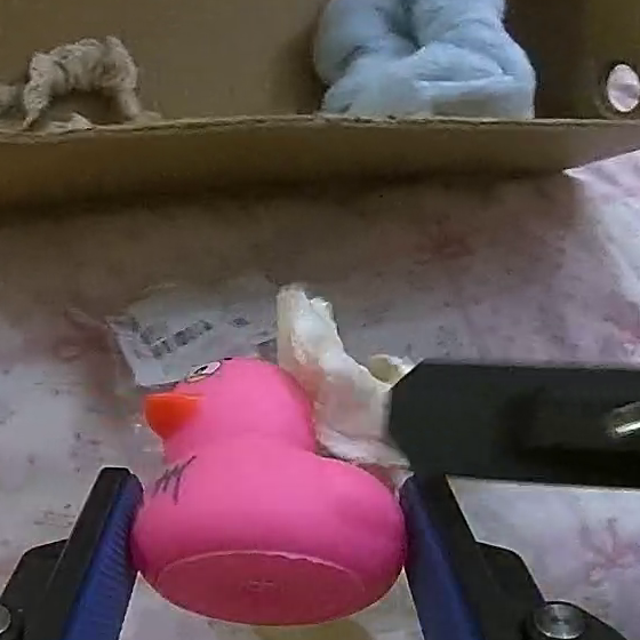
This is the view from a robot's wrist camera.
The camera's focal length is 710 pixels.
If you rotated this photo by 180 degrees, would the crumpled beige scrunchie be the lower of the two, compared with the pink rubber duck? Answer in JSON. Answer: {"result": "yes"}
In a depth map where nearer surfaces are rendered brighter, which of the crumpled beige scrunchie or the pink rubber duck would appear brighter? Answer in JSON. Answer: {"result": "the pink rubber duck"}
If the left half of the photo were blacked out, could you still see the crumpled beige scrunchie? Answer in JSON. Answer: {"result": "no"}
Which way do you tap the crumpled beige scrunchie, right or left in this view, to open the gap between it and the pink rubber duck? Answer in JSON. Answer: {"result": "left"}
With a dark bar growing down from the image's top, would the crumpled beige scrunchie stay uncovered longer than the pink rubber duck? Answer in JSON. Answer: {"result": "no"}
